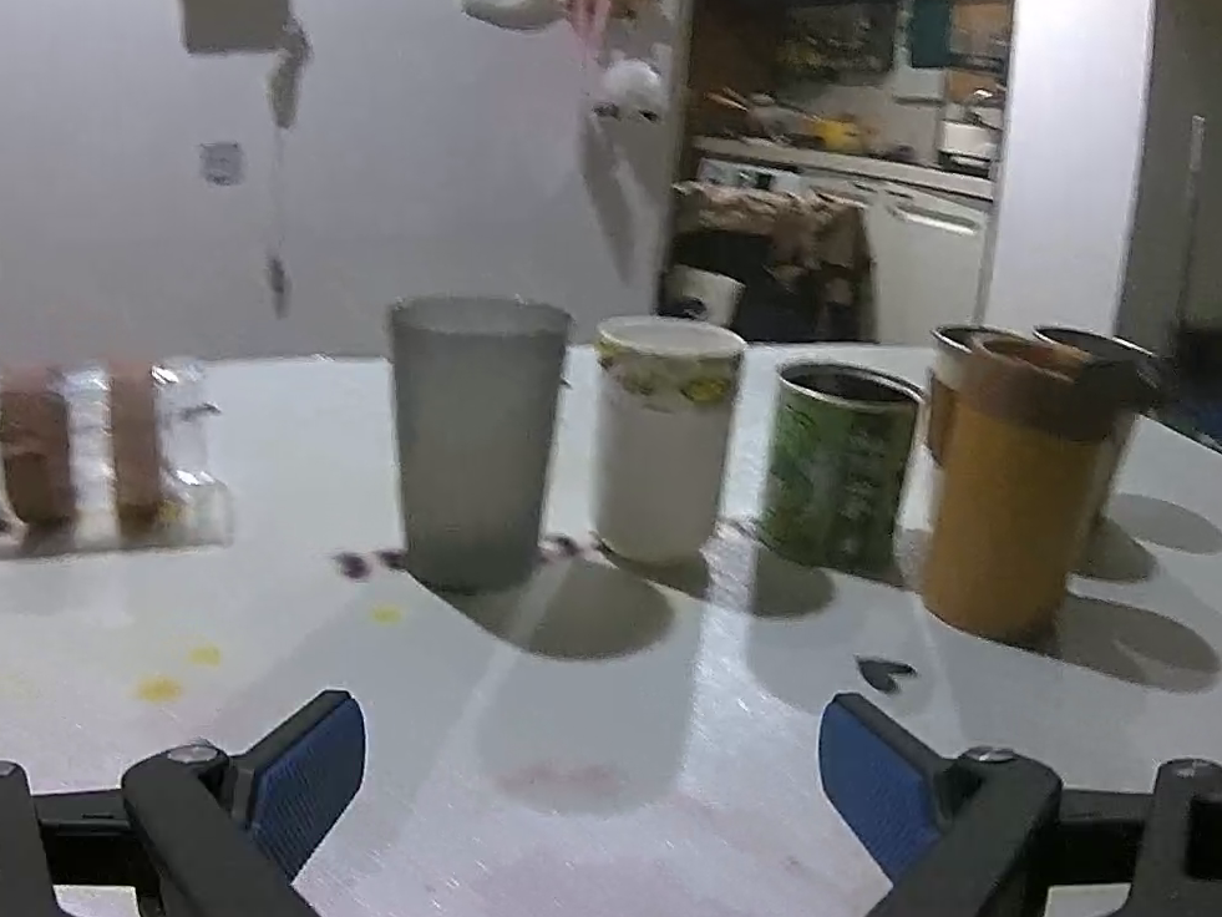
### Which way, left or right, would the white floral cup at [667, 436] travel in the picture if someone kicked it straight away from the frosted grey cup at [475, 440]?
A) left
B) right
B

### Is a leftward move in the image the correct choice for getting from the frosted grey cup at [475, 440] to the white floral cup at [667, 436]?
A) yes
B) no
B

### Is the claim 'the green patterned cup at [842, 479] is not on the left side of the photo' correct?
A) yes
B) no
A

